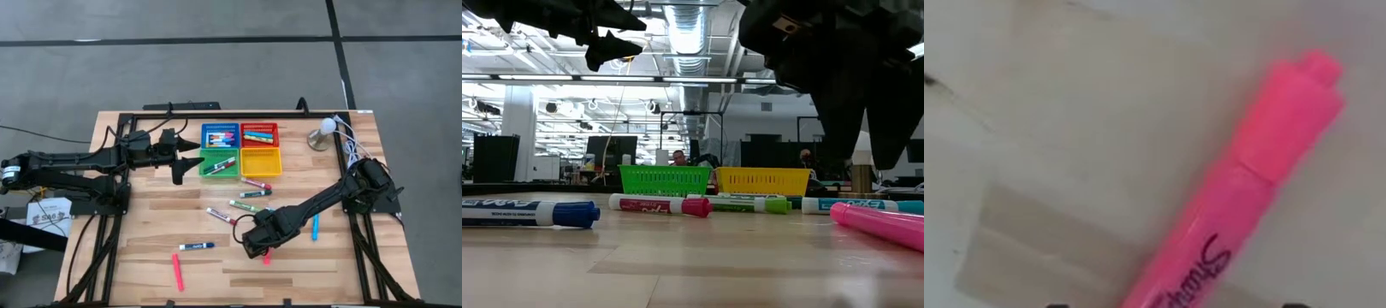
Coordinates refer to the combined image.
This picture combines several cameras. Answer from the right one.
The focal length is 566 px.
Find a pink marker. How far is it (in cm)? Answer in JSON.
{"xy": [1199, 265], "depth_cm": 13.8}
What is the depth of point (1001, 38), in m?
0.137
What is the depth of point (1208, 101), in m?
0.136
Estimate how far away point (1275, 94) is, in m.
0.124
